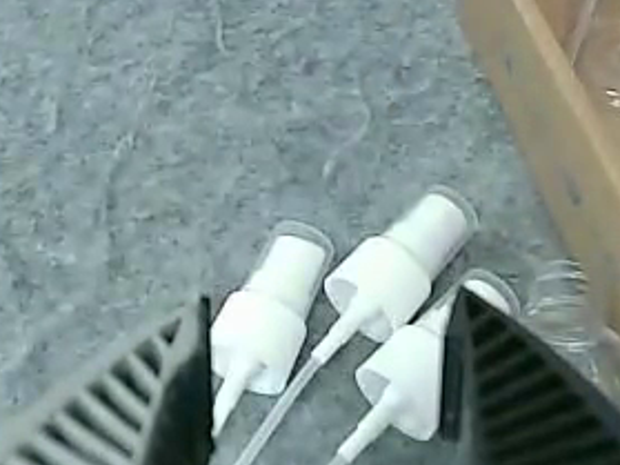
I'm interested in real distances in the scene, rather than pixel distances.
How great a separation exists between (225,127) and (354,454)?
0.346 ft

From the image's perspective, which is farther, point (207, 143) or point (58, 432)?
point (207, 143)

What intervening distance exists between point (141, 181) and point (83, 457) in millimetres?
190

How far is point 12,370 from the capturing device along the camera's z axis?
0.843 feet

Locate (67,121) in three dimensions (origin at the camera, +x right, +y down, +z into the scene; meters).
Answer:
(-0.072, -0.033, 0.297)

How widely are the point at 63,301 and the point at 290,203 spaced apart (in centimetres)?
6.5

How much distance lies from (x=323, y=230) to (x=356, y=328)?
1.50 inches

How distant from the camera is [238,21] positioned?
0.33 meters

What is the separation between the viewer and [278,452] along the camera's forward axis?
23.4cm

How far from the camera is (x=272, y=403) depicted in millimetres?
240

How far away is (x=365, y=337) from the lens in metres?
0.24

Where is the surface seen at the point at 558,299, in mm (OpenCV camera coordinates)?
(61, 16, 248)

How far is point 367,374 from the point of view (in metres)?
0.23

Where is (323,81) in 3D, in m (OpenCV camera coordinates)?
(0.004, -0.046, 0.304)

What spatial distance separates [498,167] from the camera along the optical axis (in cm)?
27.5

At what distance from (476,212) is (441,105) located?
4.5 cm

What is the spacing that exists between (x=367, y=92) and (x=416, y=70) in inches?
0.73

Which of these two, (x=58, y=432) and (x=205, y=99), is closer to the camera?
(x=58, y=432)

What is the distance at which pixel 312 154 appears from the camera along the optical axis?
283 mm

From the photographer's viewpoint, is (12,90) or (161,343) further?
(12,90)

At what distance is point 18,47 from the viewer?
1.064ft
